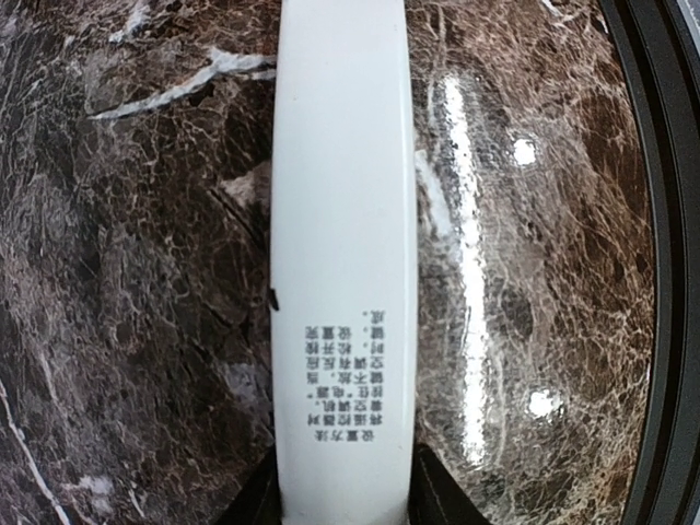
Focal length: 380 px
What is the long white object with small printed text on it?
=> A remote control
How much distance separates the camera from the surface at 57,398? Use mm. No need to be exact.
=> 96 mm
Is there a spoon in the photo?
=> No
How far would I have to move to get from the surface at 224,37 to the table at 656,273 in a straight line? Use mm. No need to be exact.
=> 158 mm
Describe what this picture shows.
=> A long white remote with Chinese text printed on it is seen over a glossy brown marble-patterned surface, with dark gripper tips at the bottom edge.
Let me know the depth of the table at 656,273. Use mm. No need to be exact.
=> 94 mm
